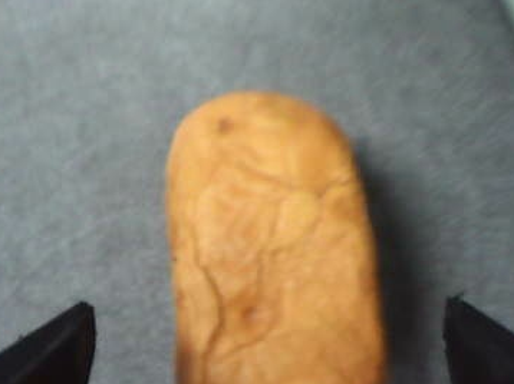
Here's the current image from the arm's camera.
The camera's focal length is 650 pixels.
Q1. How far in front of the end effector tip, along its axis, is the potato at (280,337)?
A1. 6mm

